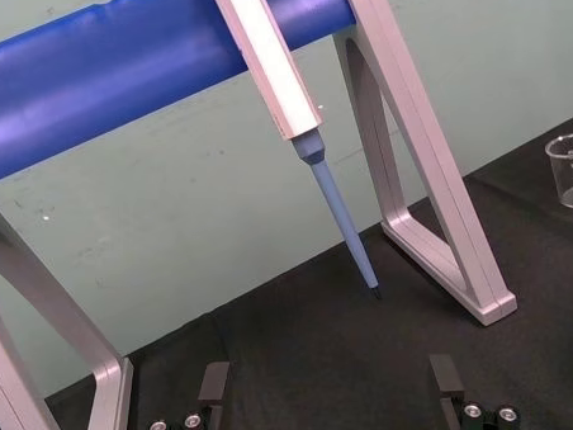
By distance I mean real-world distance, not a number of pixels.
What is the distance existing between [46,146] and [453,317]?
262mm

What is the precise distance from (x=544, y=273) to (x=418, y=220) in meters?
0.127

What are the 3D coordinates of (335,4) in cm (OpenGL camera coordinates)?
(2.7, 11.9, -27.6)

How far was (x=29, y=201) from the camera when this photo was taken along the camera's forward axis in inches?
24.89

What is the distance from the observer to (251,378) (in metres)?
0.352

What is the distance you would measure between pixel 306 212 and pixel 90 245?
11.55 inches

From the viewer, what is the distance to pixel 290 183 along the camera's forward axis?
2.329 ft

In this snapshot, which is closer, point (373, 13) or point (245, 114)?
point (373, 13)

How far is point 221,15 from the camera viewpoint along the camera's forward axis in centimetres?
27.4

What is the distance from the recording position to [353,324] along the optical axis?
1.166 ft

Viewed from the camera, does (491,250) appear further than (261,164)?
No

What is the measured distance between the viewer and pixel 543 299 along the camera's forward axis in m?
0.297

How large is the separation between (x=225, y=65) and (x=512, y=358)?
0.229 m

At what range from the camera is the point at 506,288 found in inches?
11.90

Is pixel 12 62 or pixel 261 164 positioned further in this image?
pixel 261 164

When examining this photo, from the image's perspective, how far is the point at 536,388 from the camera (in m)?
0.252

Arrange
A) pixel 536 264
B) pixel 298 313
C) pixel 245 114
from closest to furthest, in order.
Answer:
pixel 536 264, pixel 298 313, pixel 245 114

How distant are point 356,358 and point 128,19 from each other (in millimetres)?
243

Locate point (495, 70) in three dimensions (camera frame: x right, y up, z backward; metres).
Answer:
(0.318, 0.220, -0.740)

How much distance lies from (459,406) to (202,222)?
580mm

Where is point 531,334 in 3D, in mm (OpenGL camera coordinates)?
(139, -68, -281)

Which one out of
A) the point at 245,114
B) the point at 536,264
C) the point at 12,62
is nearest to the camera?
the point at 12,62

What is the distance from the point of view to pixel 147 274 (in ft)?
2.332
